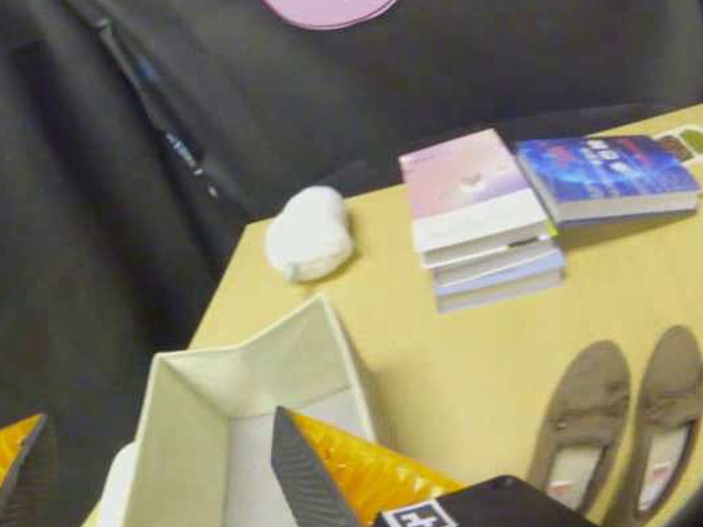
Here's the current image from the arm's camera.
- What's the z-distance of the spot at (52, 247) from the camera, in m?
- 0.547 m
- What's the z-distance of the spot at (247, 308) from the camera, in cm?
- 69.8 cm
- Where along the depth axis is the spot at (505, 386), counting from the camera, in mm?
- 425 mm
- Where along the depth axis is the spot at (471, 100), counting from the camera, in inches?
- 31.8 in
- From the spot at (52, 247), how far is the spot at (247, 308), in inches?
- 13.3 in
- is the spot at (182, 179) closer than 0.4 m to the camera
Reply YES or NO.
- NO
